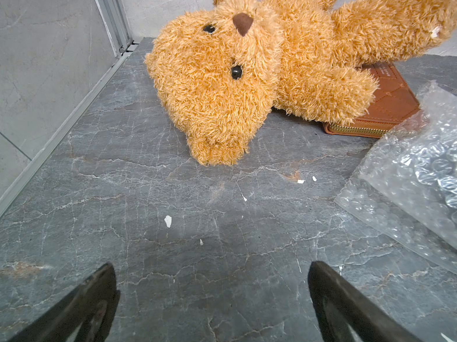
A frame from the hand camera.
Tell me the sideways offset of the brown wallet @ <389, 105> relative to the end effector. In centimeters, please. right by 19.1 centimeters
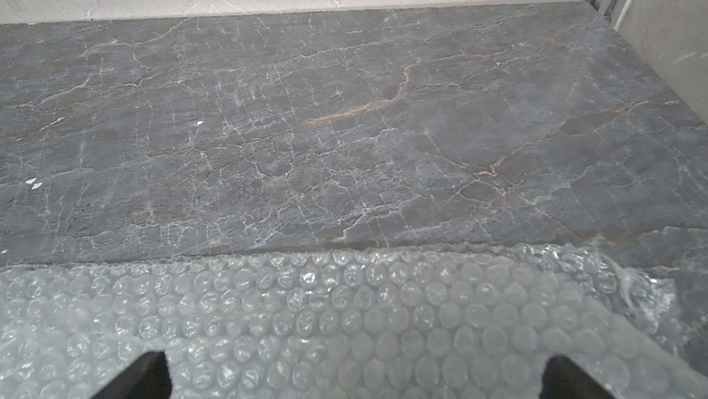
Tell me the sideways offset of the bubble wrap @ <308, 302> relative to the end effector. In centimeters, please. left by 2.9 centimeters
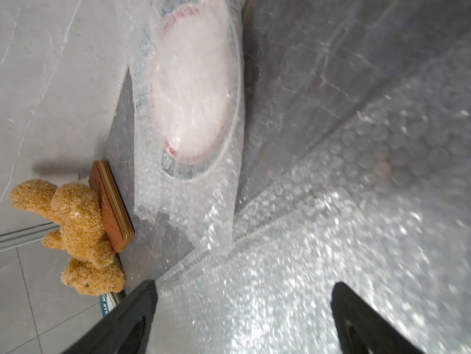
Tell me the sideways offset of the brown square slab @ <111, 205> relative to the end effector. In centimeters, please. left by 29.7 centimeters
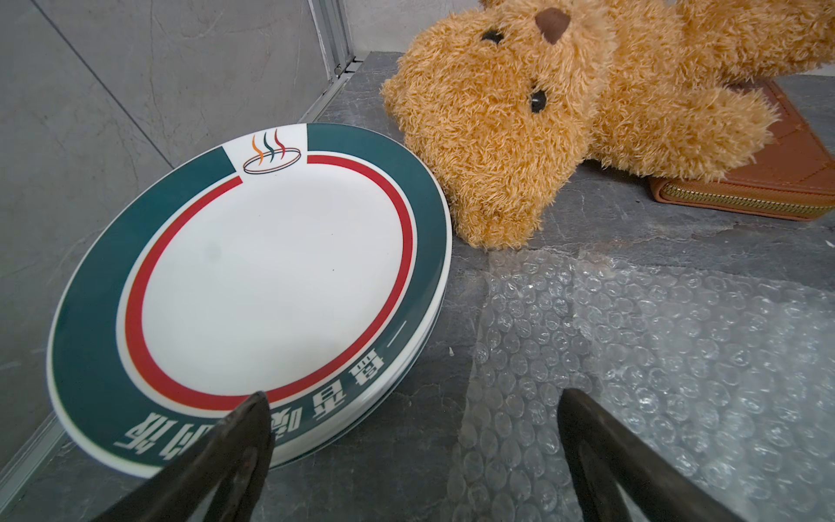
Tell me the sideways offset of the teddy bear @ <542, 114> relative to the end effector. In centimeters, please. right by 6.8 centimeters
